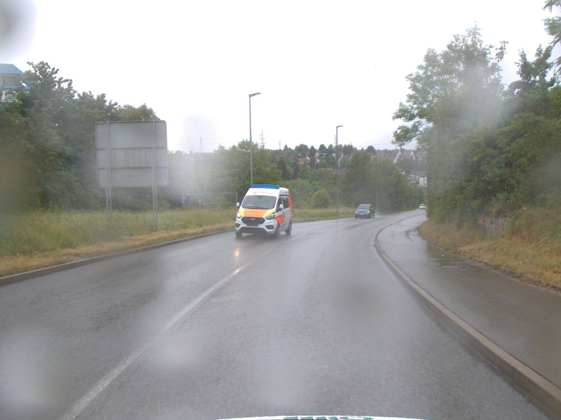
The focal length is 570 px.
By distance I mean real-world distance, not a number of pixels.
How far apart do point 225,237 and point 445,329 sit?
59.4ft

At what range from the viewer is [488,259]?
14344 mm

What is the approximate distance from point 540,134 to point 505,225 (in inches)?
139

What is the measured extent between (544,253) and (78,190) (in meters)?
32.7

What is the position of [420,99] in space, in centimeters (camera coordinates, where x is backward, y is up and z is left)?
(-3860, 726, -962)

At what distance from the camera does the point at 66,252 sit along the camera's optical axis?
14.3 metres

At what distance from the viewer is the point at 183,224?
87.1ft

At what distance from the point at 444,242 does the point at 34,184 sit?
2733cm

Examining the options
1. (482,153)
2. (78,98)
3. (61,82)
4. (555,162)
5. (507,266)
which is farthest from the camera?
(78,98)

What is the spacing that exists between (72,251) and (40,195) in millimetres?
24129

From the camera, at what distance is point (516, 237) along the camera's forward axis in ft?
49.0

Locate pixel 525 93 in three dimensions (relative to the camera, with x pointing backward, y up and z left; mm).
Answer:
(-20846, 4165, -9139)

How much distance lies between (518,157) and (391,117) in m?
20.1

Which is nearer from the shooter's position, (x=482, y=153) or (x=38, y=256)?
(x=38, y=256)

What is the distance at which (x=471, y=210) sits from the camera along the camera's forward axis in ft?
69.7

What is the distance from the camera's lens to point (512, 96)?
20975 mm

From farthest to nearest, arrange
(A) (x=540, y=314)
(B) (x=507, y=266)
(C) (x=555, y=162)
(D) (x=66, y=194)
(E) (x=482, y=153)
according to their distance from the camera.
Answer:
(D) (x=66, y=194)
(E) (x=482, y=153)
(C) (x=555, y=162)
(B) (x=507, y=266)
(A) (x=540, y=314)

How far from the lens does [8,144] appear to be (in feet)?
123

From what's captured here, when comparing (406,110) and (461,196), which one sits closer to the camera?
(461,196)

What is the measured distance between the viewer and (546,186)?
16376 millimetres

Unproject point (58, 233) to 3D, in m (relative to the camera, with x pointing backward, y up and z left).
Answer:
(-15.76, -0.63, 6.10)

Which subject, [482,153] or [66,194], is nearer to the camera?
[482,153]

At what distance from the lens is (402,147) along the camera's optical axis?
3739 cm
